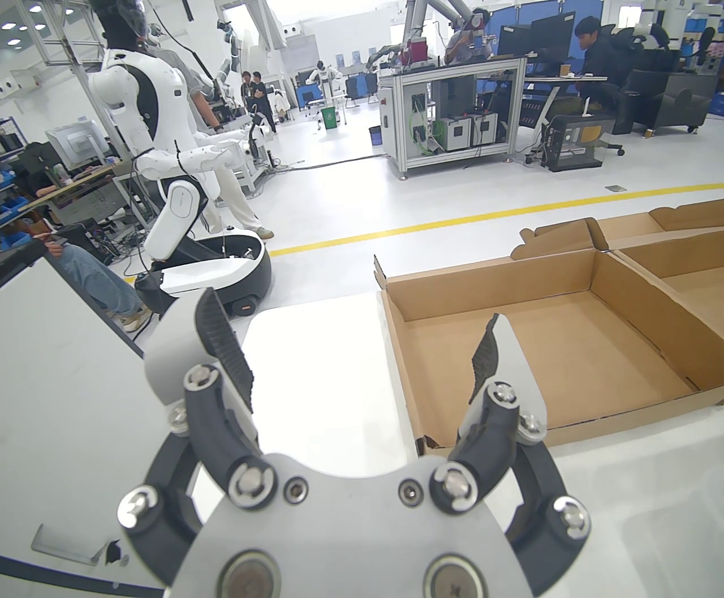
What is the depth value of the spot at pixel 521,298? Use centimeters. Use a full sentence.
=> Measured from the camera, the spot at pixel 521,298 is 40.4 centimeters away.
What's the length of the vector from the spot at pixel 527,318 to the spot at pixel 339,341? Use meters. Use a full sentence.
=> distance from the spot at pixel 527,318 to the spot at pixel 339,341 is roughly 0.276 meters
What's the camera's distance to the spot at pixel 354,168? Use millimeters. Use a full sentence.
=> The spot at pixel 354,168 appears at a camera distance of 3402 millimeters.
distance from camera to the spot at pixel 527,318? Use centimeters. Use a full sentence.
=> The distance between the lens and the spot at pixel 527,318 is 38.0 centimeters.
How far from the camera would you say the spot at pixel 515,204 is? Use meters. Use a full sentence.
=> The camera sees the spot at pixel 515,204 at a depth of 2.079 meters.
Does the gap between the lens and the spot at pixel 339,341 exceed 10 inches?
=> Yep
